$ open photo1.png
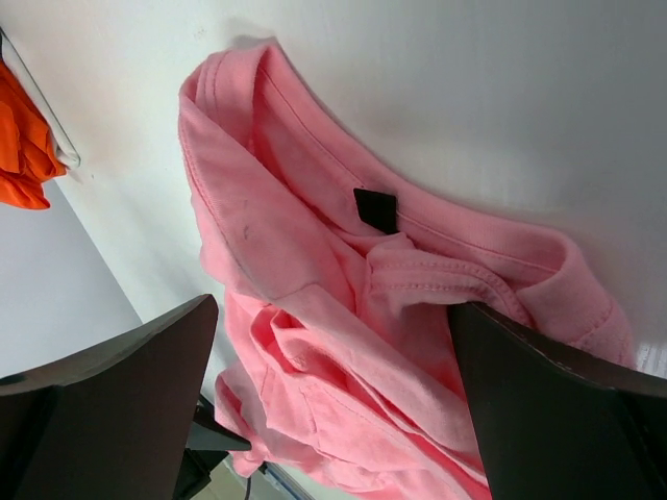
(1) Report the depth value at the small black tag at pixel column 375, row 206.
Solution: About 0.145 m.
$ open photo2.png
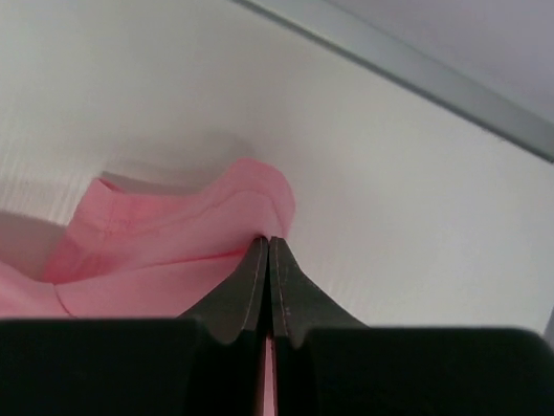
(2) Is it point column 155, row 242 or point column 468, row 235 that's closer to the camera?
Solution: Point column 155, row 242.
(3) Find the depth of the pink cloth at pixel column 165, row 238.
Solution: About 0.206 m.
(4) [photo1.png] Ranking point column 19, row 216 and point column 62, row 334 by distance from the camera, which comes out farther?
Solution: Point column 62, row 334.
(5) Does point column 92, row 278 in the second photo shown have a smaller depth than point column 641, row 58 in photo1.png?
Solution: No.
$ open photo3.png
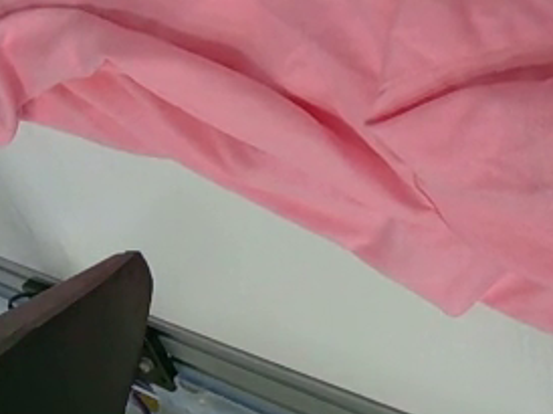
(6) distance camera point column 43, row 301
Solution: About 0.122 m.
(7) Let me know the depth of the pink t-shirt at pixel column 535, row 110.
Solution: About 0.230 m.
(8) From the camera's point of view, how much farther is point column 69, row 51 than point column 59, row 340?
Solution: About 0.300 m.
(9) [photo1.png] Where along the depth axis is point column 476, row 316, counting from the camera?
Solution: About 0.123 m.
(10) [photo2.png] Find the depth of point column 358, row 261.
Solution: About 0.255 m.
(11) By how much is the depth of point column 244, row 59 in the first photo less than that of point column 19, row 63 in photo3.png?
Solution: 0.333 m.
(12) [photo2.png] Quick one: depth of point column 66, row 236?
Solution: About 0.206 m.
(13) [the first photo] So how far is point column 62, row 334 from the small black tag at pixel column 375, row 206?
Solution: About 0.834 m.
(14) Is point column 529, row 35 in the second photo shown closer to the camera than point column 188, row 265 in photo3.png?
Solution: Yes.
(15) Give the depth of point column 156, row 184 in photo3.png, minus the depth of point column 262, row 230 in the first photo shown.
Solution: 0.372 m.
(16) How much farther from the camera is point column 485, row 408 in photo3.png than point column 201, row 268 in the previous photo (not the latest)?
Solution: 0.207 m.
